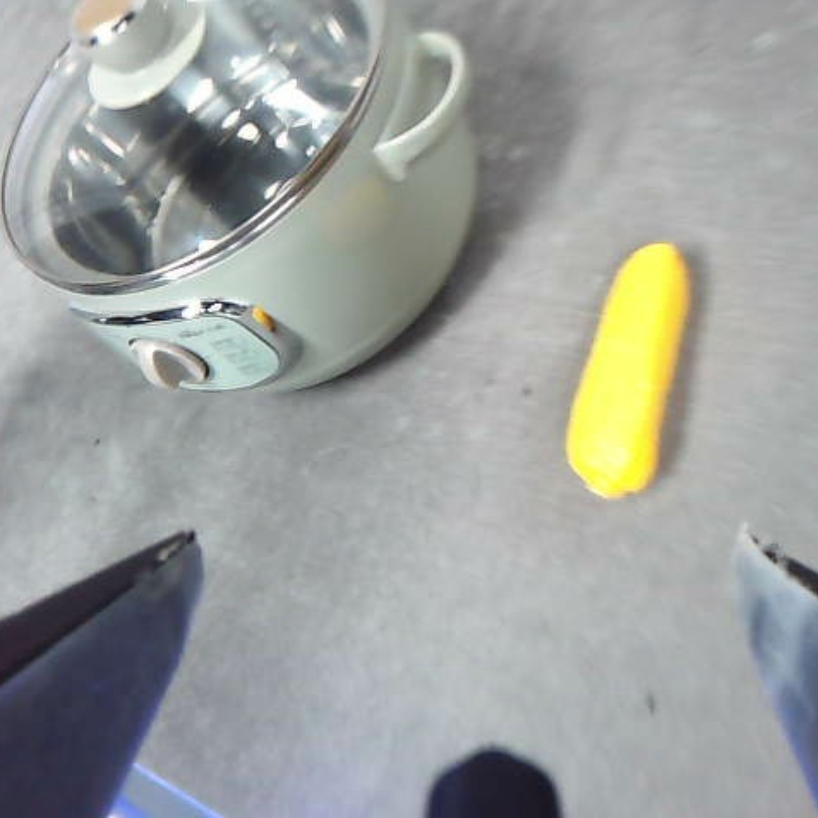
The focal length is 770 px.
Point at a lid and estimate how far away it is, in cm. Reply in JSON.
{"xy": [189, 114], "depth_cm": 48.0}
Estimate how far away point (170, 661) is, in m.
0.114
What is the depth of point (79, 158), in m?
0.459
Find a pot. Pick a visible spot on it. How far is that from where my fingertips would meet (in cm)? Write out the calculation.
Where the fingertips would meet: pixel (489, 589), depth: about 12.3 cm
Pot: pixel (239, 187), depth: about 50.4 cm
Ahead = object depth - fingertip depth = 50.4 - 12.3 = 38.1 cm
Right of the fingertips: about -16.0 cm
Down from the fingertips: about -17.0 cm
Distance = sqrt(ahead^2 + right^2 + down^2) = sqrt(38.1^2 + (-16.0)^2 + (-17.0)^2) = 44.7 cm
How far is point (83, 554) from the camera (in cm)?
48.0
